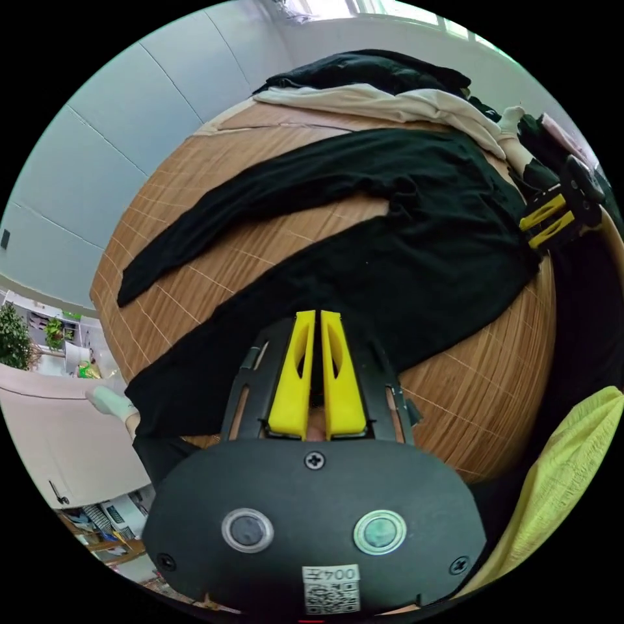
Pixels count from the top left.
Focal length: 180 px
1. How far off is the spot at pixel x=320, y=249 from whoever took this picture?
A. 20.4 in B. 72.2 in C. 38.4 in D. 10.9 in
D
2. Compare the depth of the spot at pixel x=378, y=242 and the spot at pixel x=247, y=174. Which is farther?
A. the spot at pixel x=378, y=242 B. the spot at pixel x=247, y=174
B
3. How much distance separates the camera from the spot at pixel x=389, y=234?
A. 5.4 in B. 10.3 in
B
4. Length of the straight line joining the spot at pixel x=389, y=234 and the spot at pixel x=378, y=242?
A. 0.9 in B. 1.8 in
A
5. How far from the camera would you say the spot at pixel x=464, y=275 is?
A. 9.2 in B. 15.8 in
A
6. If you stretched a string from the spot at pixel x=320, y=249 straight to the spot at pixel x=247, y=174, how long would it be?
A. 2.8 in B. 11.6 in C. 1.3 in D. 5.7 in
B
7. From the spot at pixel x=464, y=275, how far is the spot at pixel x=309, y=288?
A. 5.0 in B. 9.9 in
B
8. please estimate depth for the spot at pixel x=309, y=288
A. 22.6 in B. 5.0 in C. 10.6 in
C
